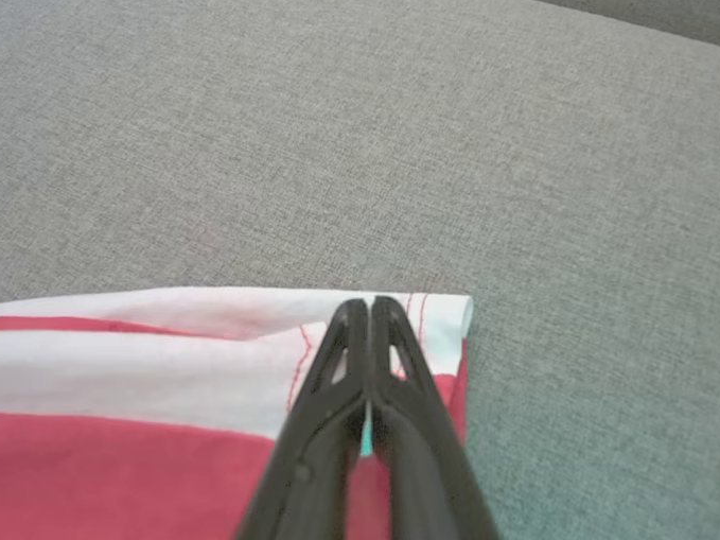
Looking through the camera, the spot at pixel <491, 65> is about 227 millimetres away.
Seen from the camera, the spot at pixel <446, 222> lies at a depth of 191 millimetres.
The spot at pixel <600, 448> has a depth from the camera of 147 millimetres.
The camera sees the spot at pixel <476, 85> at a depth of 222 millimetres.
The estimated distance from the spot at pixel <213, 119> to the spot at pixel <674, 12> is 280 millimetres.
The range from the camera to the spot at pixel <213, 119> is 232 millimetres.
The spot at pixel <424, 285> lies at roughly 180 millimetres from the camera.
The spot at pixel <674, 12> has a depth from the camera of 309 millimetres.
